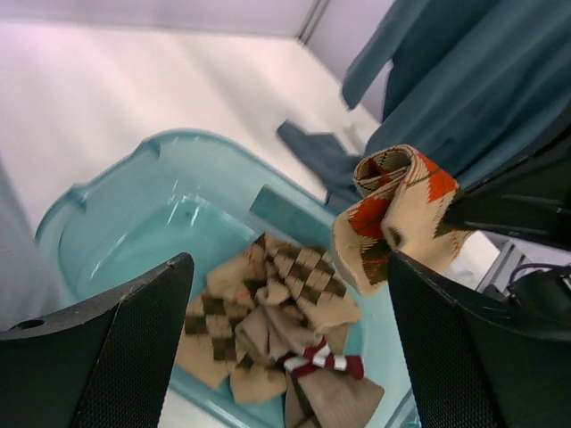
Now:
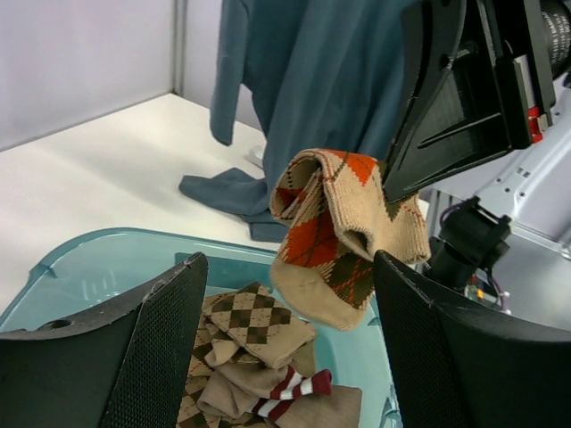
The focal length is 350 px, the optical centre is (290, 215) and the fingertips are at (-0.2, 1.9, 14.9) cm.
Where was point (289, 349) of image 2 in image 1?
[334, 321]
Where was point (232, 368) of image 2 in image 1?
[276, 313]
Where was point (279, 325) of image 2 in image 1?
[333, 294]
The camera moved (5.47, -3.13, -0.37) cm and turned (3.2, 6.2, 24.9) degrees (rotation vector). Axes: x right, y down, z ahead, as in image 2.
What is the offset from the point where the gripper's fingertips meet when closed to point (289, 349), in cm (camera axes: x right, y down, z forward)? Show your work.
In image 1: (334, 321)
Lens distortion: small
With the camera's turn undone = (334, 321) rotated by (-3.2, -6.2, -24.9) degrees = (342, 320)
Shift in x = 342 − 289 = 53 px
Pixels from centre = 342 − 290 = 52 px
Depth = (focal length × move right − pixels from centre × move ahead) ÷ shift = (350 × 5.47 − 52 × (-0.37)) ÷ 53 = (1914.5 − (-19.24)) ÷ 53 = 1933.74 ÷ 53 = 36.5 cm
Right of the camera ≈ -0.1 cm
Down from the camera ≈ 14.1 cm
Offset = (right, down, depth) − fingertips = (-0.1, 14.1, 36.5) − (-0.2, 1.9, 14.9) = (0.1, 12.2, 21.6) cm
Between the fingers? no
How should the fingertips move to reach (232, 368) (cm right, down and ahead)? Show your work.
In image 1: (276, 313)
Lens distortion: small
With the camera's turn undone = (276, 313) rotated by (-3.2, -6.2, -24.9) degrees = (286, 339)
Shift in x = 286 − 232 = 54 px
Pixels from centre = 286 − 290 = -4 px
Depth = (focal length × move right − pixels from centre × move ahead) ÷ shift = (350 × 5.47 − (-4) × (-0.37)) ÷ 54 = (1914.5 − 1.48) ÷ 54 = 1913.02 ÷ 54 = 35.4 cm
Right of the camera = (x − centre x) × depth ÷ focal length = (232 − 290) × 35.4 ÷ 350 = -5.9 cm
Down from the camera = (y − centre y) × depth ÷ focal length = (368 − 215) × 35.4 ÷ 350 = 15.5 cm
Offset = (right, down, depth) − fingertips = (-5.9, 15.5, 35.4) − (-0.2, 1.9, 14.9) = (-5.7, 13.6, 20.5) cm
Between the fingers? no
